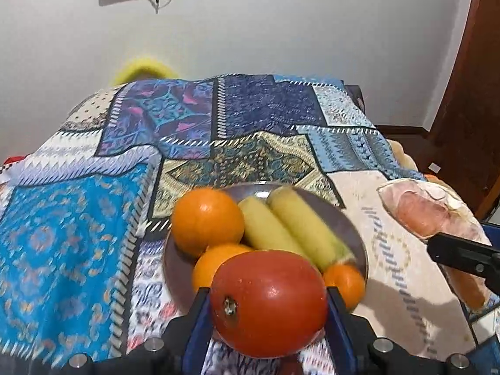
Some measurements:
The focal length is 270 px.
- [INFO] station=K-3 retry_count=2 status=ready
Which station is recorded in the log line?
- The recorded station is K-3.
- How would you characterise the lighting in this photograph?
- Fairly bright indoor lighting.
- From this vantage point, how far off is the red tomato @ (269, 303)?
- Close to 95 mm.
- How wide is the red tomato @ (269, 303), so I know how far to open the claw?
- About 48 mm across.
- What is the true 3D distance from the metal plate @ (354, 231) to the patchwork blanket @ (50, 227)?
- They're about 330 mm apart.
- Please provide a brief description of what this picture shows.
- A dark gripper holds a shiny red, tomato-like object in front of a dish of orange fruits and pale yellow-green pieces, set on a patterned patchwork cloth in a room with a plain wall.
